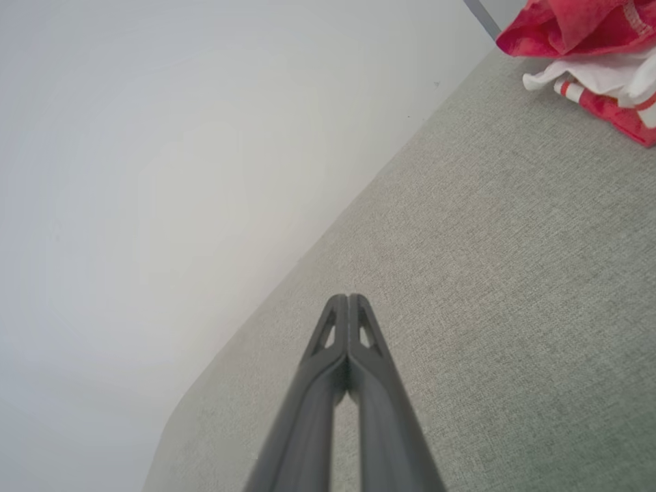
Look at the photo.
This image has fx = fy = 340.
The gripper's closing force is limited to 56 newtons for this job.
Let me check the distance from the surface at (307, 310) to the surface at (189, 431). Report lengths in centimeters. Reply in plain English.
From the surface at (307, 310) to the surface at (189, 431) it is 29.2 cm.
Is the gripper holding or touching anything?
No, its fingers are closed together with nothing visible between them.
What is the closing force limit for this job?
56 newtons
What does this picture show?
It shows a grey gripper over a mostly bare grey surface, with red and white fabric in the upper right corner.
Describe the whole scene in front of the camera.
A two-fingered grey gripper points out over a speckled grey surface, with a plain pale wall or panel along the left side. In the upper right corner there is some crumpled red and white fabric, partly cut off by the edge of the photo. The rest of the surface is empty.
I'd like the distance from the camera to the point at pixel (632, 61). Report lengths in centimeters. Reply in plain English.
Relative to the camera, the point at pixel (632, 61) sits at a depth of 16.2 cm.
